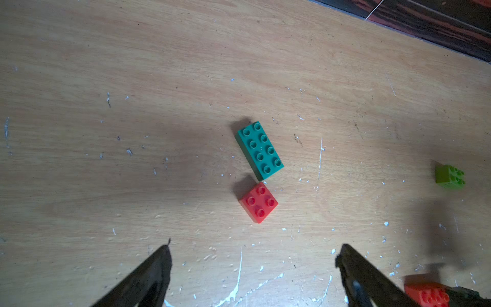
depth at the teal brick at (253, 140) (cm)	21.4
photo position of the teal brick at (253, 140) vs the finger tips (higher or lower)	higher
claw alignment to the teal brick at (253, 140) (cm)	0.4 right; 0.7 up
